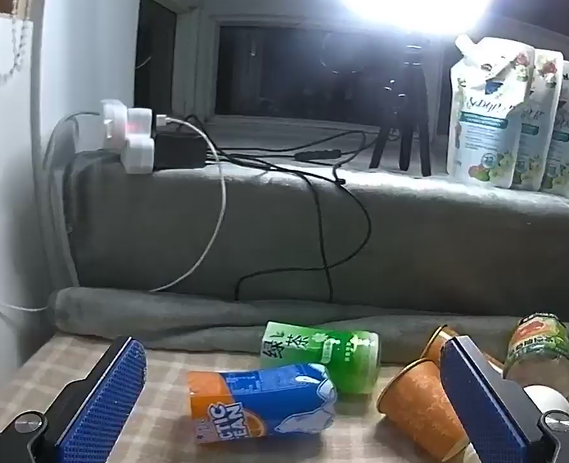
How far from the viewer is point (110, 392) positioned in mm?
87

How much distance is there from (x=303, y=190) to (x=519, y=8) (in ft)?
3.64

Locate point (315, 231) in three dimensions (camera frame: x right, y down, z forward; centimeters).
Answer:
(3.3, 0.0, 43.4)

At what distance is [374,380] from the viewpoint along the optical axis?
13.95 inches

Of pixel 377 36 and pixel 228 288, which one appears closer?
pixel 228 288

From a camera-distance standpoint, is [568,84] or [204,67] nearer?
[568,84]

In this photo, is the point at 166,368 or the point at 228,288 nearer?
the point at 166,368

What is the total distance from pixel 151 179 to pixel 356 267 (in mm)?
254

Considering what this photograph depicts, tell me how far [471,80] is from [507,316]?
13.22 inches

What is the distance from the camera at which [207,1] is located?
1.00m

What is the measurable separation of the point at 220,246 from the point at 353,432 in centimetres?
24.8

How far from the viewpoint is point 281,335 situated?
0.39m

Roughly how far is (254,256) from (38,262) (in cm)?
30.3

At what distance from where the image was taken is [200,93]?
3.611ft

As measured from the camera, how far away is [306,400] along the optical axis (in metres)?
0.30

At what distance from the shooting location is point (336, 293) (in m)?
0.46

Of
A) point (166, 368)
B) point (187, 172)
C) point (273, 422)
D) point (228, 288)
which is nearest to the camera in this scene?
point (273, 422)

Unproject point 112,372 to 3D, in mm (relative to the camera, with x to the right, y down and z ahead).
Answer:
(-44, 36, 90)

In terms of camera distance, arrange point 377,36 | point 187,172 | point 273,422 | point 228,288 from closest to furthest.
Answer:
1. point 273,422
2. point 187,172
3. point 228,288
4. point 377,36

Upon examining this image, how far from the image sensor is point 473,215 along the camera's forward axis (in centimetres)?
41.7

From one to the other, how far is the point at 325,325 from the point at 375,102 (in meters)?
0.90

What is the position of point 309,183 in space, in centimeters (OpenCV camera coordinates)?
(2.7, -5.2, 42.6)

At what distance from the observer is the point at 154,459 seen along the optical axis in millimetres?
281
